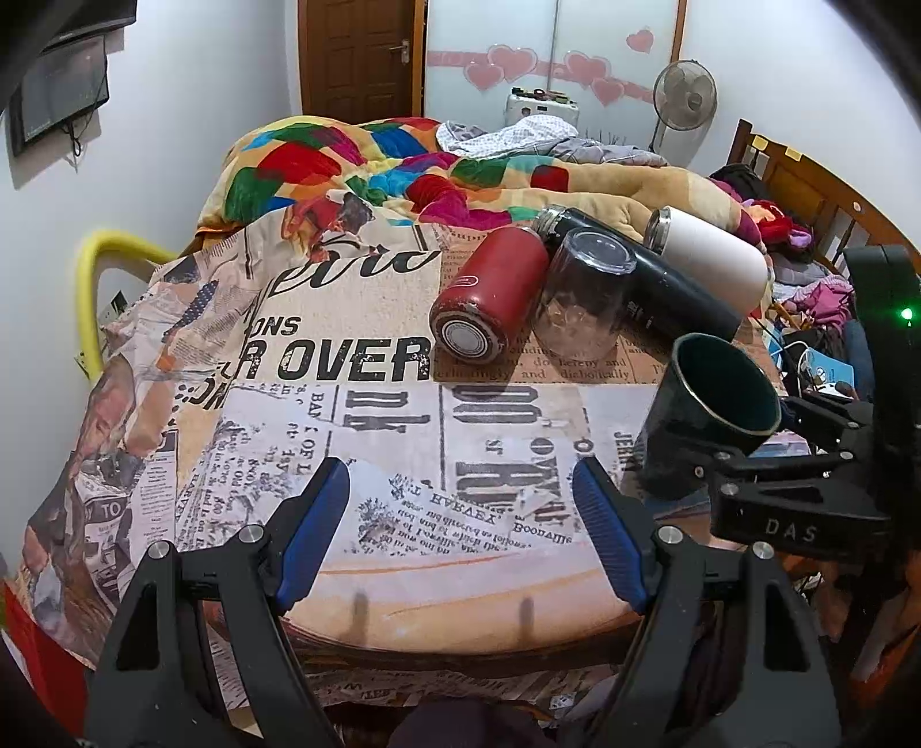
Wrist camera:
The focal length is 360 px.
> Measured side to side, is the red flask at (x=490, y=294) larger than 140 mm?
nope
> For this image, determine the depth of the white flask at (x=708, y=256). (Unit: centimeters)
The depth is 27.0 cm.
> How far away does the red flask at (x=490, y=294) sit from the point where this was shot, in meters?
0.220 m, roughly.
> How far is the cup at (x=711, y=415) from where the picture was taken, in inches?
The camera is 5.0 in from the cup at (x=711, y=415).
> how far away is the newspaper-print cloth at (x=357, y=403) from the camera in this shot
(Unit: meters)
It's roughly 0.236 m from the lens.
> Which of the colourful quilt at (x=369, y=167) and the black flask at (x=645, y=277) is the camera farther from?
The colourful quilt, it's more distant.
